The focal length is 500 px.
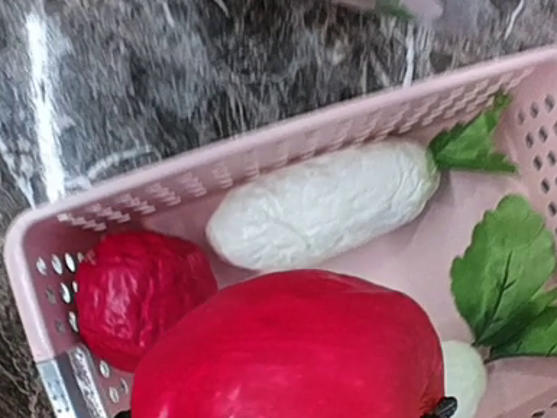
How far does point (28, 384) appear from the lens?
0.899 feet

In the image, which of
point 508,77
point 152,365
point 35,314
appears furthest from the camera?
point 508,77

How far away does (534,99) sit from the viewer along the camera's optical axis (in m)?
0.239

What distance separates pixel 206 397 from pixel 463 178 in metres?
0.251

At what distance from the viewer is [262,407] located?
71mm

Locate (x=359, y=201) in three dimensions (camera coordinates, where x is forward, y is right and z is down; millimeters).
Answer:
(237, 39, -3)

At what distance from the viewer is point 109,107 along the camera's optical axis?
0.944 feet

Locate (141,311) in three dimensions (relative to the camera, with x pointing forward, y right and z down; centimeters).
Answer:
(21.0, -6.0, 4.5)

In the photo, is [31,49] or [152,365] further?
[31,49]

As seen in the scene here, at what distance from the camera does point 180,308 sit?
0.713 ft

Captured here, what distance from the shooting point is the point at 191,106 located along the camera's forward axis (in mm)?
289

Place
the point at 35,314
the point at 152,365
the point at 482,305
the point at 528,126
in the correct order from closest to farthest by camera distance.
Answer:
the point at 152,365
the point at 35,314
the point at 528,126
the point at 482,305

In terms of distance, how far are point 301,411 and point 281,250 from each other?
0.174m

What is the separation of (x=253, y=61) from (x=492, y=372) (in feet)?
0.797

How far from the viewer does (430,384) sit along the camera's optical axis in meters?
0.090

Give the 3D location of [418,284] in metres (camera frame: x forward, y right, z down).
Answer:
(0.282, 0.082, 0.045)

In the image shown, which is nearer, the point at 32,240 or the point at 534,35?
the point at 32,240

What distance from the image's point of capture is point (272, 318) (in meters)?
0.082

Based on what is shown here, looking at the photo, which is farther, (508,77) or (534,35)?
(534,35)

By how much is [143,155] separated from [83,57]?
0.079 m

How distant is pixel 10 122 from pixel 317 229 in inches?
8.17

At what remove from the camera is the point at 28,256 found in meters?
0.199

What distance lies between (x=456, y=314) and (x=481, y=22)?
19.2cm
